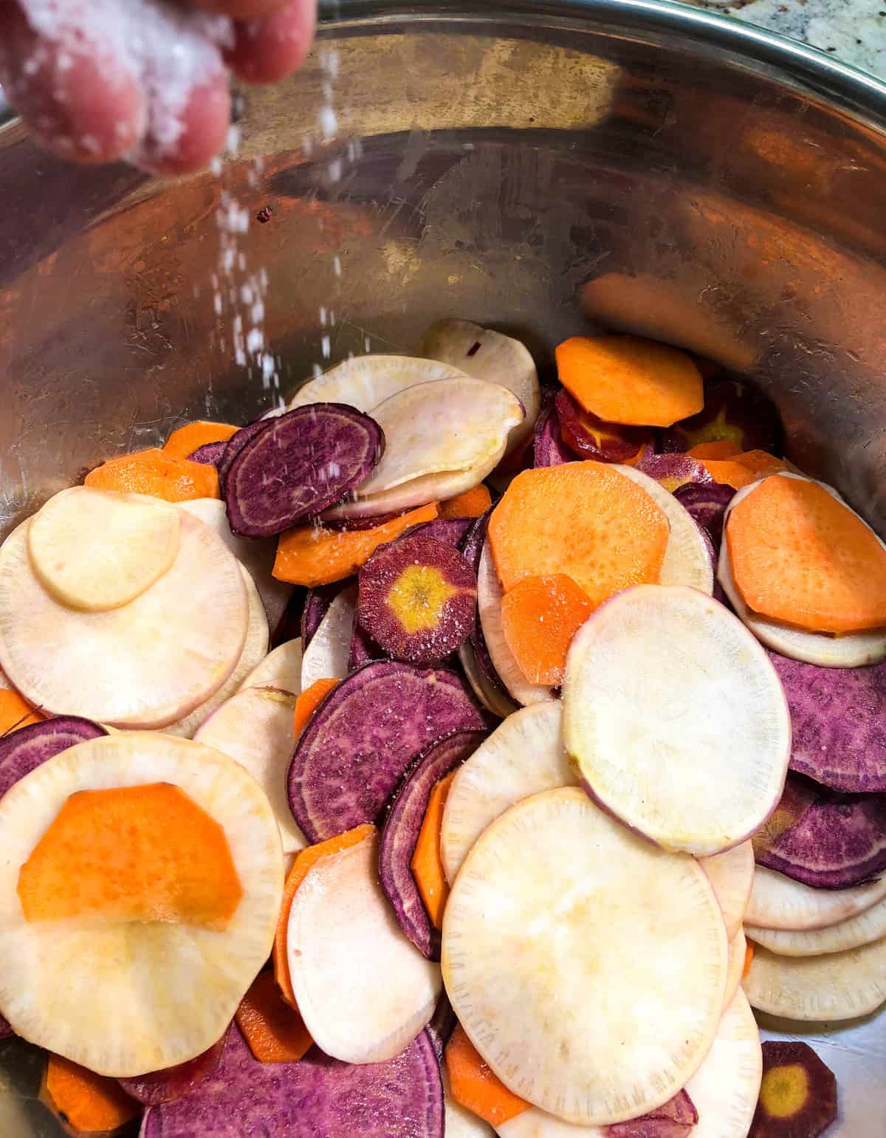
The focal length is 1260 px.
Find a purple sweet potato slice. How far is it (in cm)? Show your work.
Location: (410, 828)
Opposite edges: (404, 931), (440, 740)
Apparent span = sqrt((440 - 404)^2 + (931 - 740)^2) = 194 px
Real span: about 4.6 cm
Distance = focal length * real span / apparent span = 1260 * 4.6 / 194 = 29.9 cm
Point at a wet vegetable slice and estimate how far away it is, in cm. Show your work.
Location: (418, 599)
Opposite edges: (408, 536), (427, 664)
Apparent span = sqrt((427 - 408)^2 + (664 - 536)^2) = 129 px
Real span: about 3.2 cm
Distance = focal length * real span / apparent span = 1260 * 3.2 / 129 = 31.3 cm
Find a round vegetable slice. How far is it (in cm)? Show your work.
Location: (584, 961)
Opposite edges: (522, 801), (643, 1111)
Apparent span = sqrt((643 - 522)^2 + (1111 - 801)^2) = 333 px
Real span: about 7.4 cm
Distance = focal length * real span / apparent span = 1260 * 7.4 / 333 = 28.0 cm
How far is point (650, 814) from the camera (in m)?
0.28
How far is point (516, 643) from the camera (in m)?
0.30
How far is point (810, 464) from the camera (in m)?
0.37
